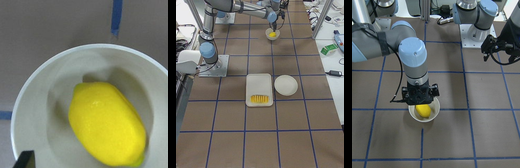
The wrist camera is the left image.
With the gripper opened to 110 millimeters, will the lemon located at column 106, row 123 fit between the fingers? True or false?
true

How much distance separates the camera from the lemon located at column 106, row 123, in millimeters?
211

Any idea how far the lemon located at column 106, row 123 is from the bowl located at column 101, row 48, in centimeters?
6.6

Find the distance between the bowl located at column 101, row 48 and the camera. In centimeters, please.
19.4

